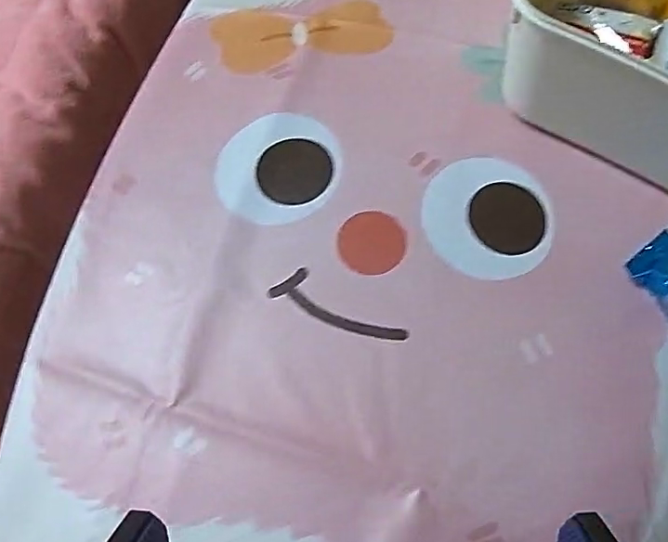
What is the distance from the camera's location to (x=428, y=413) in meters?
0.253

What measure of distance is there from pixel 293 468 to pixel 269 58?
236 millimetres

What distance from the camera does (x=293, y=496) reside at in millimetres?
245

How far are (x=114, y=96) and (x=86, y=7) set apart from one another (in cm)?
11.3

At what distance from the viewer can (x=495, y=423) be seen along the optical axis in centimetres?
24.9

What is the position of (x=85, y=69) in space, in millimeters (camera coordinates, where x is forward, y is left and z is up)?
(552, 264, 226)

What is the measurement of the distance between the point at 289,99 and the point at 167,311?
137 millimetres

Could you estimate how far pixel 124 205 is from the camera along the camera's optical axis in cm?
30.7

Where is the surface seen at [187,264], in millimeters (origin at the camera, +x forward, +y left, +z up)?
(290, 75, 5)

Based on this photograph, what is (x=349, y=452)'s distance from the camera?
9.85 inches

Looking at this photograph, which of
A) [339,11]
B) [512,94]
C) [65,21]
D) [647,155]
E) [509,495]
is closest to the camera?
[509,495]

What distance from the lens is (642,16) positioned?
0.939ft

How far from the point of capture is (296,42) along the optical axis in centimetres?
33.6

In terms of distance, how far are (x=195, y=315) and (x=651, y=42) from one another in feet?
0.947

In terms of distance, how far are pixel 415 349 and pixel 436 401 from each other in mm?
26

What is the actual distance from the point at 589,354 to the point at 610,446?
46 mm

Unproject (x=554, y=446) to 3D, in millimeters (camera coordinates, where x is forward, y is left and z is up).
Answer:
(242, -102, -79)

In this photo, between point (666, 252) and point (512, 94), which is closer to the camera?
point (666, 252)

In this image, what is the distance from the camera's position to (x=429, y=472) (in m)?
0.244

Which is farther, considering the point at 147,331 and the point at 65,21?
the point at 65,21

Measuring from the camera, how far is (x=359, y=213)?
11.45 inches

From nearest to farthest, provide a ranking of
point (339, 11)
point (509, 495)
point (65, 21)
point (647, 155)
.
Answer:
point (509, 495)
point (647, 155)
point (339, 11)
point (65, 21)

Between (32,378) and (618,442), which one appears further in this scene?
(32,378)
